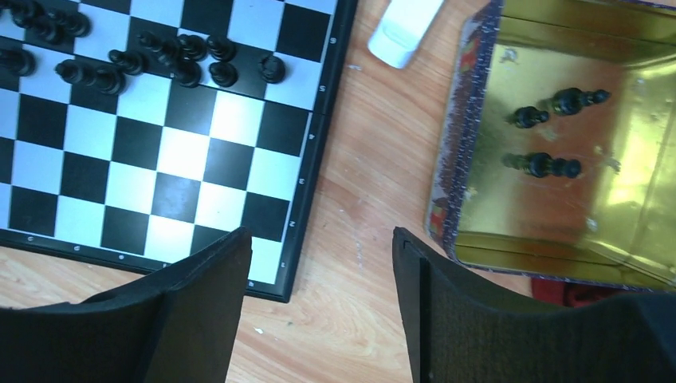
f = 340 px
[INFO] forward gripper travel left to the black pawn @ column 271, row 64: 12.4 cm.
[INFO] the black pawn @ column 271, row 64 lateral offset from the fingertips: Left by 3.6 cm.
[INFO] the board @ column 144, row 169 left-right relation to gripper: Left.
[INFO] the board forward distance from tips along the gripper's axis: 8.1 cm.
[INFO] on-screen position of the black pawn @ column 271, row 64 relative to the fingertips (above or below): Above.
